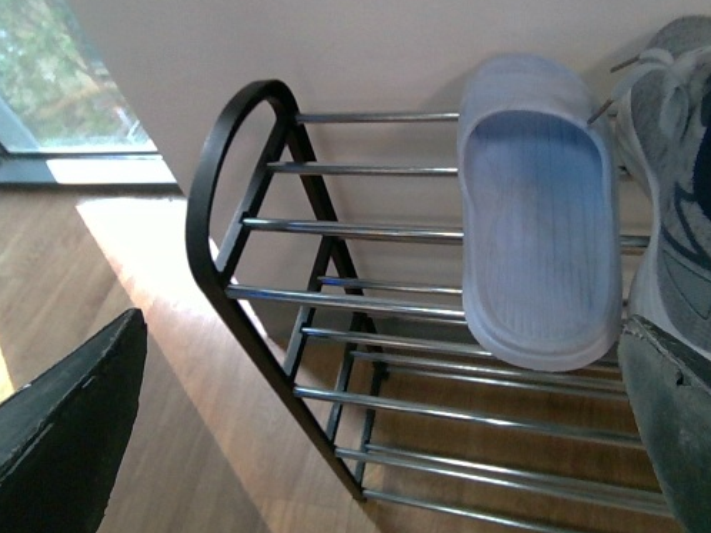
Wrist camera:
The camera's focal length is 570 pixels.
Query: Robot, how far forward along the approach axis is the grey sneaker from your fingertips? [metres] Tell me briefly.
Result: Around 0.163m to go.
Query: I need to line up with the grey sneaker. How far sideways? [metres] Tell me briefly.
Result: Should be 0.155m to the right.
